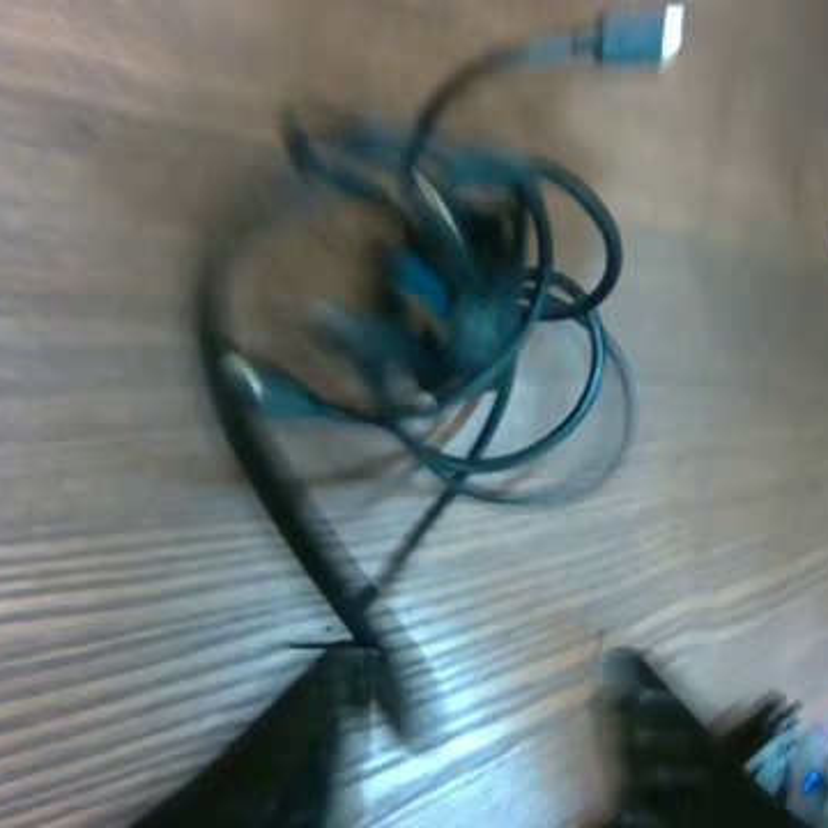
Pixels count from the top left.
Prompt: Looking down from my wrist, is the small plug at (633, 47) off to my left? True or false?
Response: False.

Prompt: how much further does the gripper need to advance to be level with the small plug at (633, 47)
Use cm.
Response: 32.2cm.

